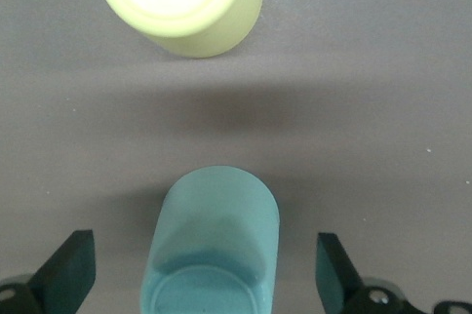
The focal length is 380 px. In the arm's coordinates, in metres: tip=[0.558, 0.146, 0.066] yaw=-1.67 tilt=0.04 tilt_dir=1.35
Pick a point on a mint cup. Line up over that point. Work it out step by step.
Mint cup: pixel (209, 281)
Going straight down, the gripper lands at: (209, 242)
Error right in the image: about 0.001 m
Error up in the image: about -0.009 m
Image right, in the arm's axes = (cos(yaw), sin(yaw)) = (cos(-1.67), sin(-1.67)) = (-0.099, -0.995)
Image up, in the arm's axes = (-sin(yaw), cos(yaw)) = (0.995, -0.099)
Move = error right * image right + error up * image up = 0.001 * (-0.099, -0.995) + (-0.009) * (0.995, -0.099) = (-0.009, 0.000) m
Goal = tip + move = (0.558, 0.146) + (-0.009, 0.000) = (0.549, 0.146) m
Distance to move = sqrt((-0.009)^2 + 0.000^2) = 0.009 m
Already lined up (within 0.02 m)? 0.009 < 0.02, so yes
